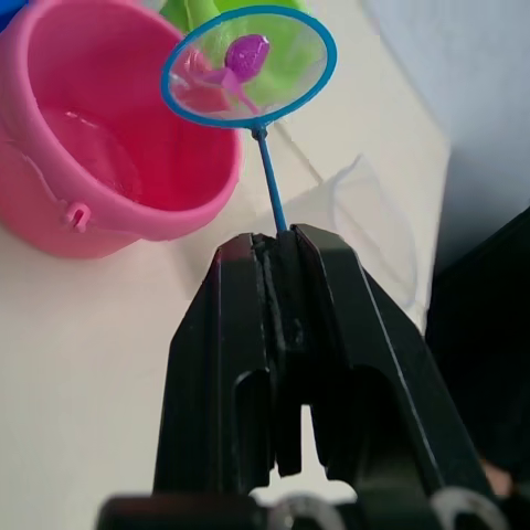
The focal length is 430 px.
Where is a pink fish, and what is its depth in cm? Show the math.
Position in the image: (244, 56)
Edge pixels: (231, 92), (266, 38)
Size in the image = √((266 − 231)² + (92 − 38)²) = 64 px
Real size ≈ 2.7 cm
Depth = focal length × real size ÷ size in the image = 430 × 2.7 ÷ 64 = 18.1 cm
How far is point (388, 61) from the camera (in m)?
0.73
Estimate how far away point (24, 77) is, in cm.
16.5
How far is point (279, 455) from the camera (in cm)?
6.7
